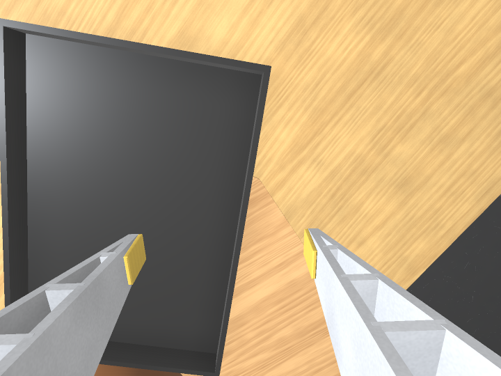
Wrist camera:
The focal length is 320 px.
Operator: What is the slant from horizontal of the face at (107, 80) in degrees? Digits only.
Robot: 0
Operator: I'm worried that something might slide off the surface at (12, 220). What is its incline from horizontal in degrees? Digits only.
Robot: 90
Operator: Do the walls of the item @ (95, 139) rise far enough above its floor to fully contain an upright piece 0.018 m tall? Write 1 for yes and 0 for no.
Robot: 1
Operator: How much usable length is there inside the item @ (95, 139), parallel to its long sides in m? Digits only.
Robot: 0.360
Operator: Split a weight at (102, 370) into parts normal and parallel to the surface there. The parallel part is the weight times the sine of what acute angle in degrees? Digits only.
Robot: 88
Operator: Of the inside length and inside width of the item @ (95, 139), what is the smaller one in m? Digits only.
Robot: 0.246
